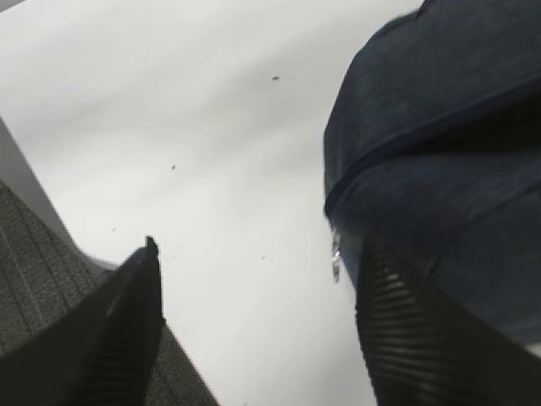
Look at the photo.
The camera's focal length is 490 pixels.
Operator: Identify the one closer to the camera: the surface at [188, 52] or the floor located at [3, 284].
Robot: The surface at [188, 52].
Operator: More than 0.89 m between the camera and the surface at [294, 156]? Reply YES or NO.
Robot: NO.
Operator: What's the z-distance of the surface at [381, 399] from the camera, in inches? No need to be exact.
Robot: Roughly 4 in.
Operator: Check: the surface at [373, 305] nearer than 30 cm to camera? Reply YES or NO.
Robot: YES.
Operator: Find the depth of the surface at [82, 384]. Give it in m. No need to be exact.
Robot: Roughly 0.07 m.
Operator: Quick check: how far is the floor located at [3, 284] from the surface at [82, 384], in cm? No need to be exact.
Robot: Roughly 149 cm.
